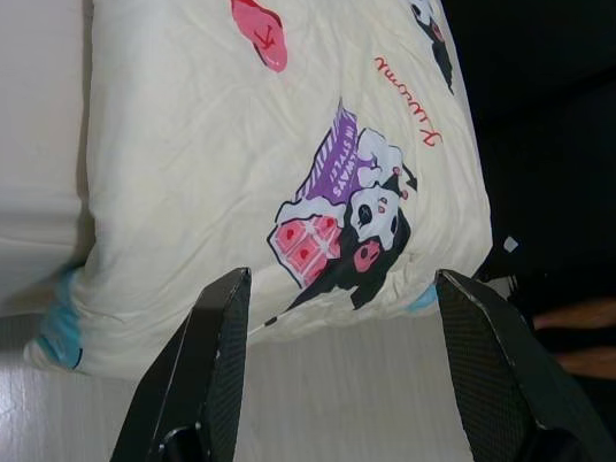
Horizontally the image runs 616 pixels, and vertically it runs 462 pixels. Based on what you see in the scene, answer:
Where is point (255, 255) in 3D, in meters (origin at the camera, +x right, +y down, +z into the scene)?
(-0.041, 0.018, 0.354)

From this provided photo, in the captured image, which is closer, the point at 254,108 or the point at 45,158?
the point at 45,158

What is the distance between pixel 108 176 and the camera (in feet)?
0.893

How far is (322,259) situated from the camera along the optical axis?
0.412m

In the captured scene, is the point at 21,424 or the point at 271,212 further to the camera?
the point at 21,424

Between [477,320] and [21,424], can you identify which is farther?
[21,424]

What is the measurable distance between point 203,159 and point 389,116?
0.958ft

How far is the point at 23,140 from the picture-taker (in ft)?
0.863

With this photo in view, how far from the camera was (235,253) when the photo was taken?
1.113ft

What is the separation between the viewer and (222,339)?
3.34 inches

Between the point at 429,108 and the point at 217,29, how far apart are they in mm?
359

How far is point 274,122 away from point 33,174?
184mm

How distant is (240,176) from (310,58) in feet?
0.564

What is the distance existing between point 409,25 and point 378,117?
0.775ft

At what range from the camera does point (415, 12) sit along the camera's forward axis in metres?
0.697

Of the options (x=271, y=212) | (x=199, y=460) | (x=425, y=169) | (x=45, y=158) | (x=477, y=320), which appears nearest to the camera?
(x=199, y=460)

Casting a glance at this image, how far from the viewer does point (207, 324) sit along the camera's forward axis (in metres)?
0.086

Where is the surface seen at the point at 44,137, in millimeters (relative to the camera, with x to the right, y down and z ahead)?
(-158, -56, 272)

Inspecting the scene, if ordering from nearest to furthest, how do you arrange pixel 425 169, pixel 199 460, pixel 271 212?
pixel 199 460, pixel 271 212, pixel 425 169

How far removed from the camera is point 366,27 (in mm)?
585

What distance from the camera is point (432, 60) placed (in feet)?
2.224

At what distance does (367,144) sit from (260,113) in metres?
0.150

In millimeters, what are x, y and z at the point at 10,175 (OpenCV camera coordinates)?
(-166, -31, 254)
